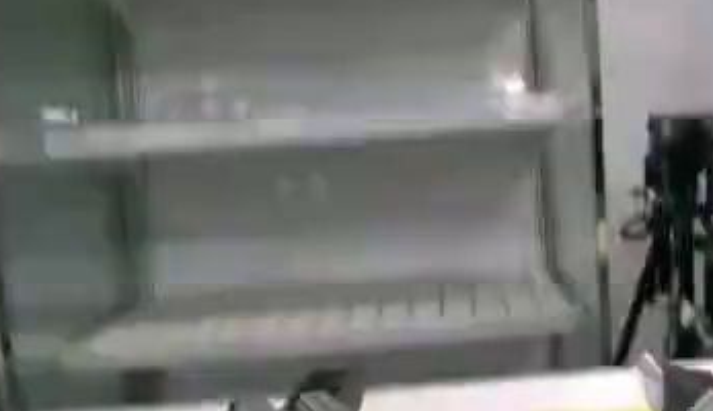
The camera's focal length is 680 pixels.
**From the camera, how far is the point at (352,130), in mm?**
Roughly 1151mm from the viewpoint.

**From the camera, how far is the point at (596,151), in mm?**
Roughly 1017mm from the viewpoint.

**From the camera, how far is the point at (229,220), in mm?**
Roughly 1579mm from the viewpoint.

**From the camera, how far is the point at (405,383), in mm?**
Roughly 1519mm from the viewpoint.

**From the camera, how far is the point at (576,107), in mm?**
Roughly 1095mm from the viewpoint.

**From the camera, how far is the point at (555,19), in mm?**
Roughly 1196mm from the viewpoint.

